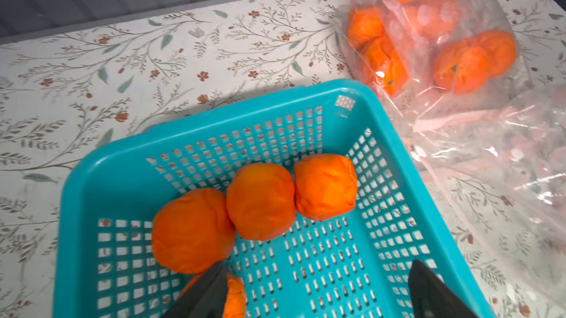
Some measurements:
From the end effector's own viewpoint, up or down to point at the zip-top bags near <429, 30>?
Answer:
up
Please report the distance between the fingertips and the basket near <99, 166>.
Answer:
7.3in
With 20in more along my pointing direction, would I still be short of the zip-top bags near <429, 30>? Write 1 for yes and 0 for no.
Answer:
0
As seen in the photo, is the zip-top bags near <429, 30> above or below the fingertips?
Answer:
above
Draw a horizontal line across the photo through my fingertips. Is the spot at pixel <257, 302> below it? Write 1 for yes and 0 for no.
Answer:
1
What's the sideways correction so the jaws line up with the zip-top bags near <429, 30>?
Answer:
6.7in right
